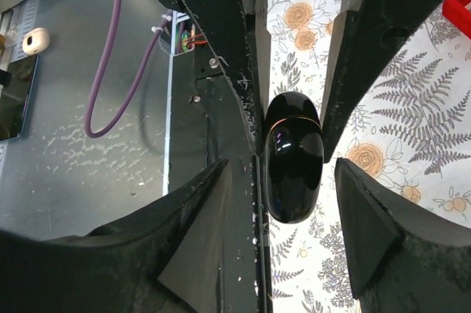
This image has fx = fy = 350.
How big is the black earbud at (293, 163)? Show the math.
True span ≈ 5.5 cm
Edge pixels: (293, 92), (293, 223)
Span in the image = 223 - 92 = 131 px
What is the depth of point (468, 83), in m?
0.36
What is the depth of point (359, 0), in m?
0.09
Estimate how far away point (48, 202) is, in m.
0.52
